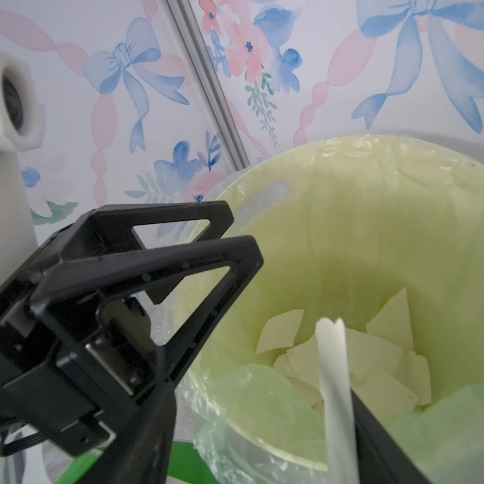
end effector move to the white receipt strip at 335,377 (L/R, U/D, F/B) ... Right by 0.9 inches, up by 0.5 inches, back by 0.1 inches
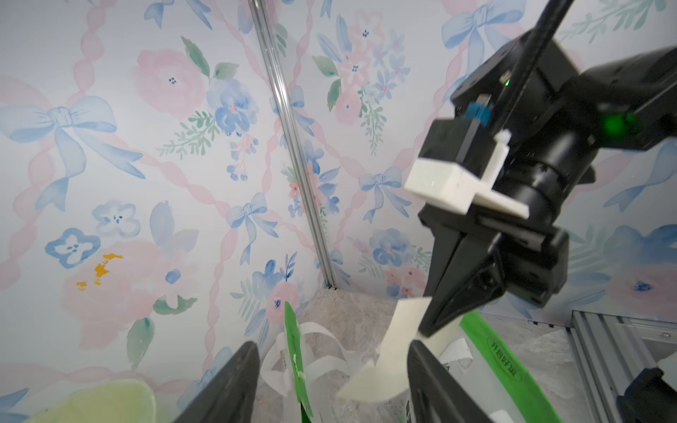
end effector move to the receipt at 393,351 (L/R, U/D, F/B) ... Right by 1.7 inches, down by 2.8 inches, forward by 1.9 inches
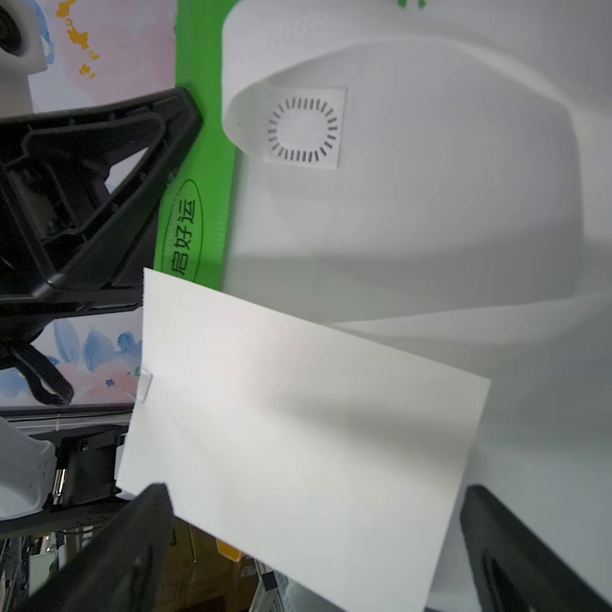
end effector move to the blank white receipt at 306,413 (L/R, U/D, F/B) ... Left by 0.3 inches, up by 0.2 inches, forward by 1.0 inches
